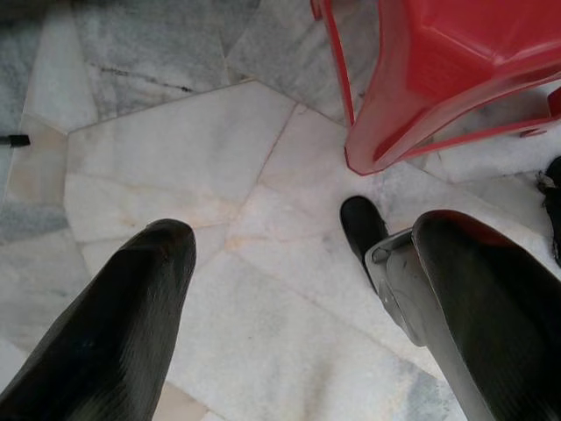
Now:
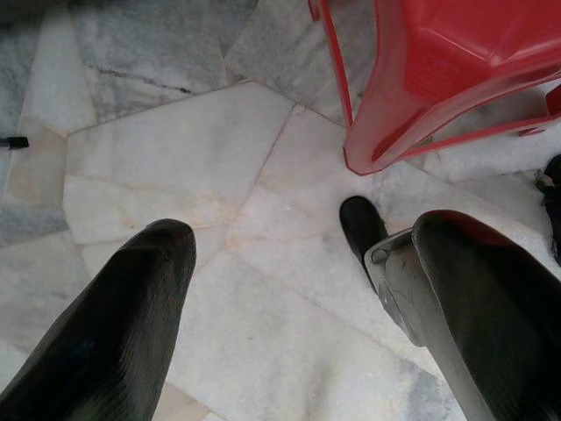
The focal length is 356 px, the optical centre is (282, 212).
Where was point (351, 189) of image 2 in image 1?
[352, 189]
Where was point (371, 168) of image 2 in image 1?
[372, 168]
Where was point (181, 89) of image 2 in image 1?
[182, 88]
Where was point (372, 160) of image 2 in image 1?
[374, 159]
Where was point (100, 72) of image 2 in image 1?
[102, 70]
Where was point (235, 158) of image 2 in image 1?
[236, 157]
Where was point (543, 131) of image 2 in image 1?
[544, 132]
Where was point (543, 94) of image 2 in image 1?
[545, 95]
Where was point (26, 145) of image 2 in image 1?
[27, 143]
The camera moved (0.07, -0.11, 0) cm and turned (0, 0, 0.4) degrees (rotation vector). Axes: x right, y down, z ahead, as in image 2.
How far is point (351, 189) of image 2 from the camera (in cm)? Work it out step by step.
Same point in image 1: (352, 189)
Lens distortion: small
Without the rotation = (352, 189) rotated by (0, 0, -0.4) degrees = (352, 189)
Disparity in x = 352 - 351 = 1 px, too small to triangulate
Depth: about 64.2 cm
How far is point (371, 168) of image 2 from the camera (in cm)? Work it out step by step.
Same point in image 1: (372, 168)
Lens distortion: small
Without the rotation = (372, 168) rotated by (0, 0, -0.4) degrees = (372, 167)
Disparity in x = 372 - 371 = 1 px, too small to triangulate
Depth: about 56.0 cm
